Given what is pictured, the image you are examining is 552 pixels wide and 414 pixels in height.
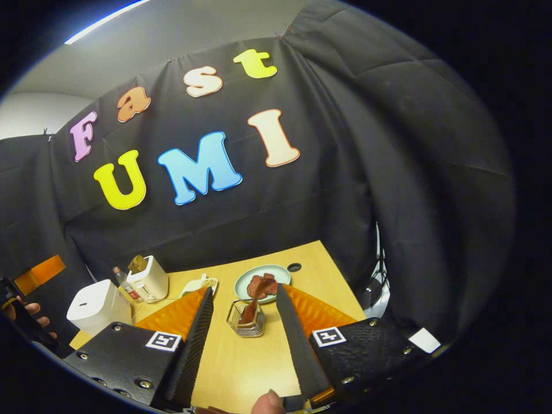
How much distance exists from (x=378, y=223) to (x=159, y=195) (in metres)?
1.02

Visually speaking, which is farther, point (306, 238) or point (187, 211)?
point (306, 238)

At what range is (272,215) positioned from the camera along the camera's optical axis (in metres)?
0.87

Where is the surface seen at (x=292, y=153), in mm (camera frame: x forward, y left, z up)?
(817, -82, 274)

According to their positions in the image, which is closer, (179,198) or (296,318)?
(296,318)

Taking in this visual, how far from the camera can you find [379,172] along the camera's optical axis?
627 millimetres

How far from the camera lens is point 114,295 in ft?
1.32

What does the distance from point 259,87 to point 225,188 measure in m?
0.61

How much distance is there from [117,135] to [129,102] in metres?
0.24

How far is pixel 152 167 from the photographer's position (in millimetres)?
723

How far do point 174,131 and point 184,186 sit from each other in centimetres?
31.3

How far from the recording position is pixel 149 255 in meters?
0.81

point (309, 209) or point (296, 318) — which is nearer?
point (296, 318)

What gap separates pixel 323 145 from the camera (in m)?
0.81

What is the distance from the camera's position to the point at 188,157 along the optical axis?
757 millimetres

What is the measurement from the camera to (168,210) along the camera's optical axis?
0.79 m

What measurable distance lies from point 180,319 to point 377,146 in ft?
2.54

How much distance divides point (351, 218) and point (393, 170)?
328mm

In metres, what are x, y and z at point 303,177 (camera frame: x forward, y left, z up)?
(0.838, -0.129, 0.150)

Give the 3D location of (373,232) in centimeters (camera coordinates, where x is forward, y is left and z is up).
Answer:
(80.6, -48.2, -13.4)

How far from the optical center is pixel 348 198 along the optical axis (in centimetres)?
79.5
